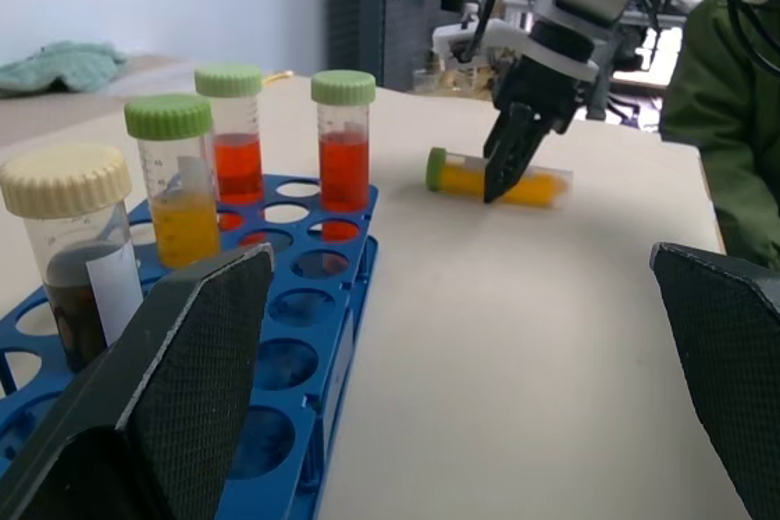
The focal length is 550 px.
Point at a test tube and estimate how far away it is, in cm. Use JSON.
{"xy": [168, 125], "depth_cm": 22.3}
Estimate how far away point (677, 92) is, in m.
0.96
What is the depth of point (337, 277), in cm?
25.3
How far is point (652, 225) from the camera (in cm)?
42.5
